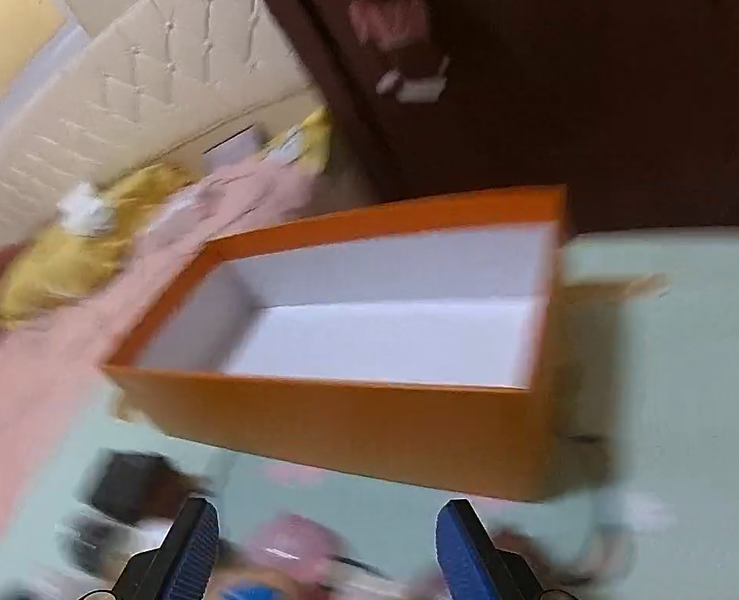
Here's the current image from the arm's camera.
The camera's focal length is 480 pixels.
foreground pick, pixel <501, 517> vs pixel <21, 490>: pixel <501, 517>
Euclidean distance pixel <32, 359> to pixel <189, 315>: 75.5 centimetres
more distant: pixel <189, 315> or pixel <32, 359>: pixel <32, 359>
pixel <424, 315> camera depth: 26.7 centimetres
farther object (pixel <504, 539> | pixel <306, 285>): pixel <306, 285>
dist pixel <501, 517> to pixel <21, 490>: 60.7 centimetres
